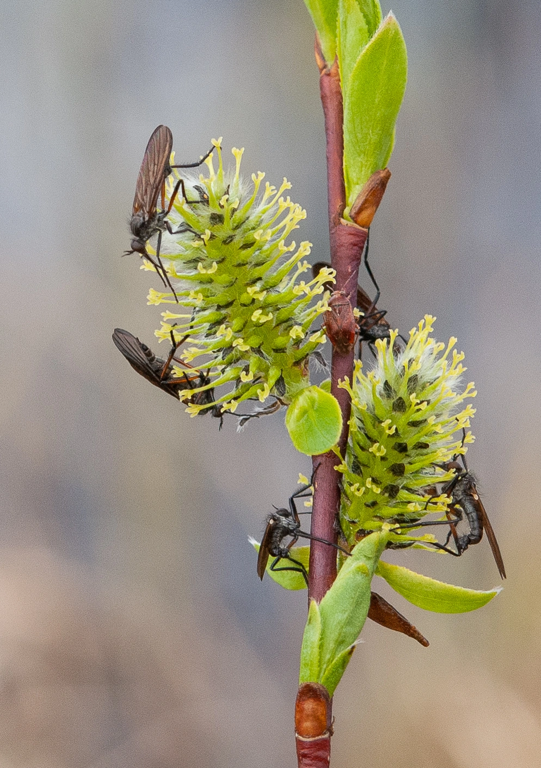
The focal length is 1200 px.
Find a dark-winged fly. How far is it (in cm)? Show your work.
Position in the image: (151, 194)
Endpoints: (163, 125), (175, 299)
Size in the image = sqrt((175 - 163)^2 + (299 - 125)^2) = 174 px
True size: about 1.3 cm
Depth = focal length * true size / size in the image = 1200 * 1.3 / 174 = 9.0 cm
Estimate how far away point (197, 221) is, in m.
0.084
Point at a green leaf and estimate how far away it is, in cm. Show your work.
Position in the image: (373, 105)
Endpoints: (350, 205), (391, 13)
Size in the image = sqrt((391 - 350)^2 + (205 - 13)^2) = 196 px
True size: about 1.3 cm
Depth = focal length * true size / size in the image = 1200 * 1.3 / 196 = 8.0 cm
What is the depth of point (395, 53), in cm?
7.9
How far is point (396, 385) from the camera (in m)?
0.085
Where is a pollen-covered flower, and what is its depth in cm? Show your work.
Position in the image: (239, 282)
Endpoints: (214, 142), (265, 398)
Size in the image = sqrt((265 - 214)^2 + (398 - 142)^2) = 261 px
True size: about 1.8 cm
Depth = focal length * true size / size in the image = 1200 * 1.8 / 261 = 8.3 cm
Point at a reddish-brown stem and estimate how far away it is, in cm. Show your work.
Position in the image: (343, 364)
Endpoints: (316, 37), (320, 598)
Size in the image = sqrt((320 - 316)^2 + (598 - 37)^2) = 561 px
True size: about 3.9 cm
Depth = focal length * true size / size in the image = 1200 * 3.9 / 561 = 8.3 cm
